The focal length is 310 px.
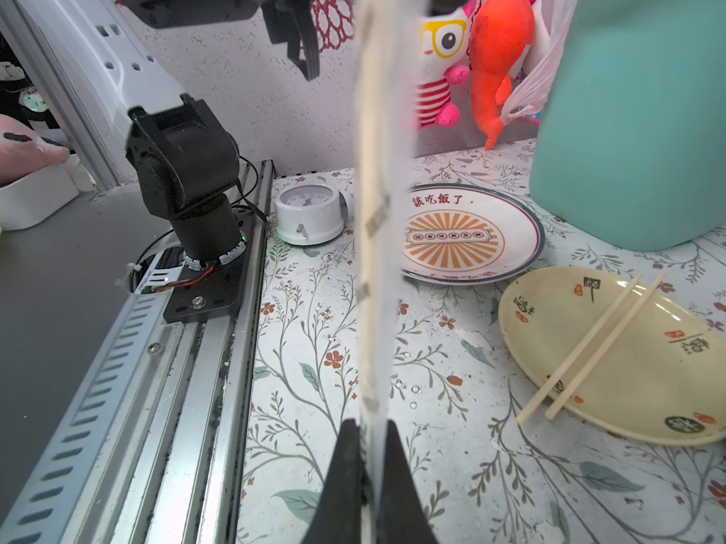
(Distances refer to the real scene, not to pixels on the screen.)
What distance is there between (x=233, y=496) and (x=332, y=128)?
588mm

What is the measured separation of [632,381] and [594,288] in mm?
88

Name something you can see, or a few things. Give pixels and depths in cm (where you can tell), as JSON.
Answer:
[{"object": "packaging", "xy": [378, 236]}, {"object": "cream plate", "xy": [620, 352], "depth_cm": 23.1}, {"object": "orange sunburst", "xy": [468, 236], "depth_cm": 36.0}]

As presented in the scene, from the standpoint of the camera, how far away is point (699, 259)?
0.307 metres

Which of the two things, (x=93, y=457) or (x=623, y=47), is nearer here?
(x=93, y=457)

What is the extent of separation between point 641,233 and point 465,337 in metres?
0.227

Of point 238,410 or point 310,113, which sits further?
point 310,113

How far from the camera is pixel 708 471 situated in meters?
0.175

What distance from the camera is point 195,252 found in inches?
13.28

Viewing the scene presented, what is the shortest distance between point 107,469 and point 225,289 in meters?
0.155

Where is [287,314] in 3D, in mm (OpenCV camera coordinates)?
(-73, 38, 299)

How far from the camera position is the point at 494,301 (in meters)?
0.288

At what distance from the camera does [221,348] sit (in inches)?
10.82

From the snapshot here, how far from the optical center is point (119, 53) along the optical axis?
0.255 metres

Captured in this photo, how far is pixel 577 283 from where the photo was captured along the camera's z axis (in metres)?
0.282

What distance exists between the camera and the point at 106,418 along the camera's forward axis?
0.765 feet

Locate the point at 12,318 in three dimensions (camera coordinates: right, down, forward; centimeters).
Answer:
(-36.6, 4.5, 32.6)

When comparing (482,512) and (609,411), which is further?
(609,411)
